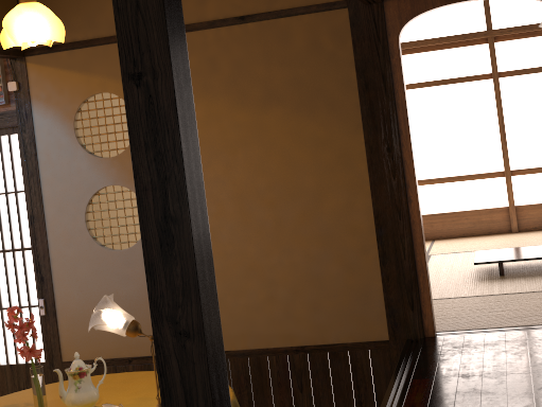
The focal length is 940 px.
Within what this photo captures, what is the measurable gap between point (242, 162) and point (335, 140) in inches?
23.6

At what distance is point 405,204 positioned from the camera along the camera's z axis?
5.59 meters

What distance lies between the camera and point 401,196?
5.59m

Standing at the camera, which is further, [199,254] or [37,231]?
[37,231]

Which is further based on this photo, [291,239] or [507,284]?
[507,284]

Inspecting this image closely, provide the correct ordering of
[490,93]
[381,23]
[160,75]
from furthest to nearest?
1. [490,93]
2. [381,23]
3. [160,75]

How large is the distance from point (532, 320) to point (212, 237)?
2006 mm

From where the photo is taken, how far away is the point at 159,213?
1.81 m

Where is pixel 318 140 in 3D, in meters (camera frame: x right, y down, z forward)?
(0.29, -0.38, 5.67)

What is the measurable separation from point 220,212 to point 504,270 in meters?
2.75

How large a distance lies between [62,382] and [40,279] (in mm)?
2314

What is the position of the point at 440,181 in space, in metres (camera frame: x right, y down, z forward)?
(1.75, -0.23, 9.71)

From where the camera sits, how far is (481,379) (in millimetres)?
4658

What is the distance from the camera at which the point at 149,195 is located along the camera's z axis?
5.95 ft

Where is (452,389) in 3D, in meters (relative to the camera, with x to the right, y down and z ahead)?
(0.86, 0.88, 4.56)

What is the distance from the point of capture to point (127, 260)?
605 cm

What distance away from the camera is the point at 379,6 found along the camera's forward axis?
5497 mm

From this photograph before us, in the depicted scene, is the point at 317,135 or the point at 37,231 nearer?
the point at 317,135

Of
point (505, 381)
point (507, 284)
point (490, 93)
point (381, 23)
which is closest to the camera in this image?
point (505, 381)

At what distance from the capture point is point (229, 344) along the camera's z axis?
5946 millimetres

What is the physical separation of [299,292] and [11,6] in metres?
2.59

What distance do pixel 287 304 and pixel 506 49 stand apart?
8818 millimetres

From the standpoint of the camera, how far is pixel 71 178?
609 cm
